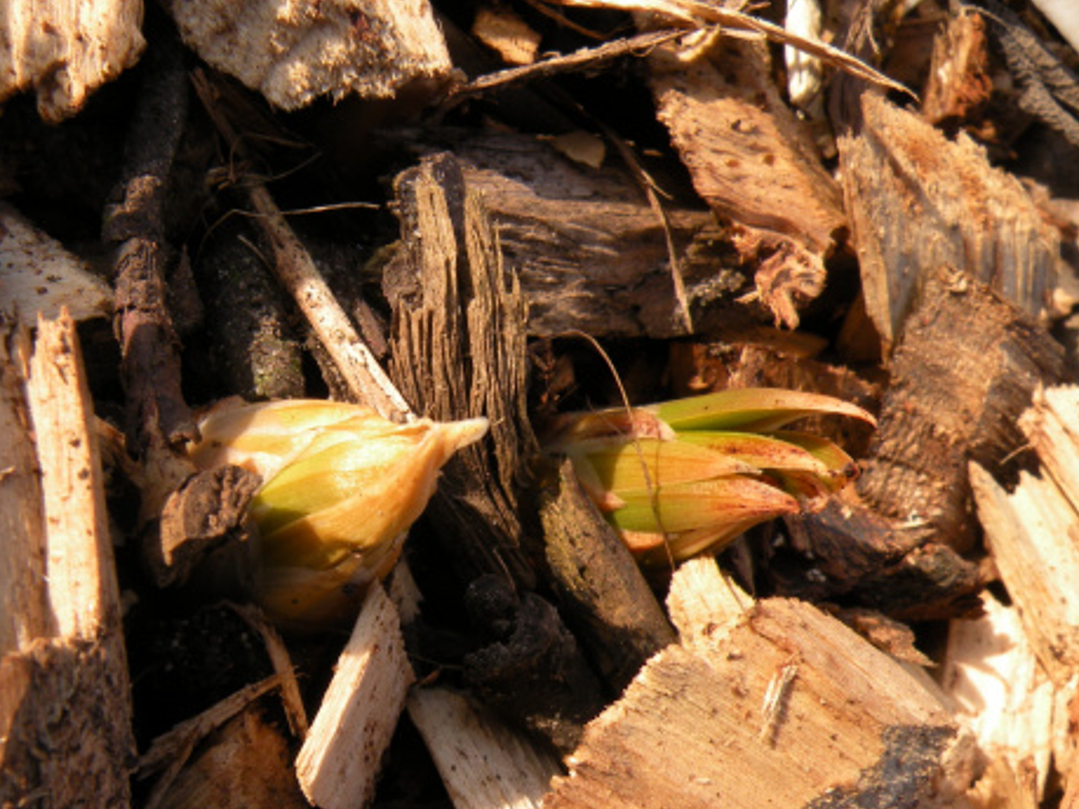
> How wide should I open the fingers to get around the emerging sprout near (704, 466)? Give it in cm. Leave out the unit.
1.7
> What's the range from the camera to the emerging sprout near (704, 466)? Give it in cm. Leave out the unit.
13.7
